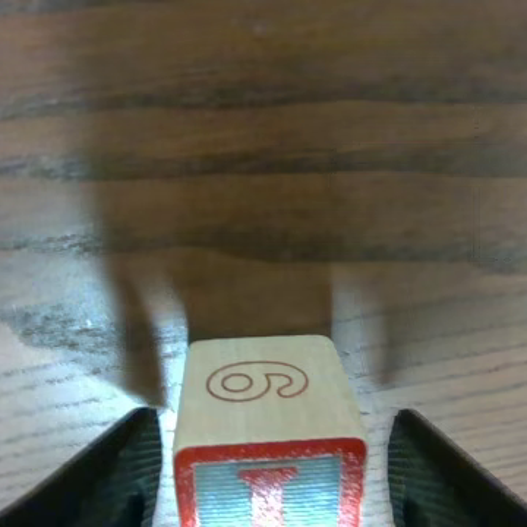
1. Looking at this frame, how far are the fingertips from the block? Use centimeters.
About 3 cm.
